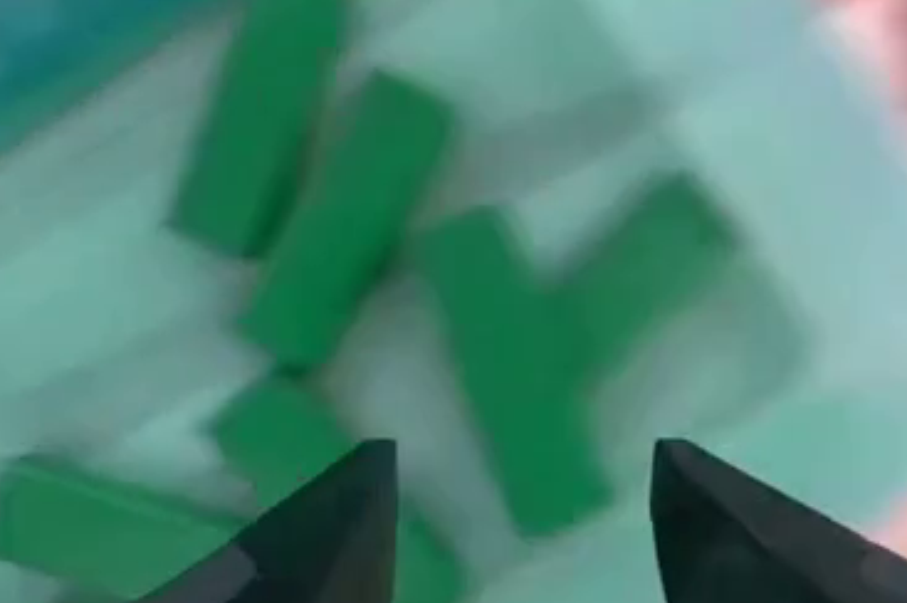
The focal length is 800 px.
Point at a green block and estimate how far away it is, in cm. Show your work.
Position in the image: (337, 245)
Edges: (274, 354), (423, 89)
Size in pixels = √((423 - 274)² + (354 - 89)²) = 304 px
Actual size ≈ 7.3 cm
Distance from the camera = focal length · actual size / size in pixels = 800 · 7.3 / 304 = 19.2 cm
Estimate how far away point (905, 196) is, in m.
0.208
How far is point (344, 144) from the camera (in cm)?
19.2
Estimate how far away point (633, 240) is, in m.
0.189
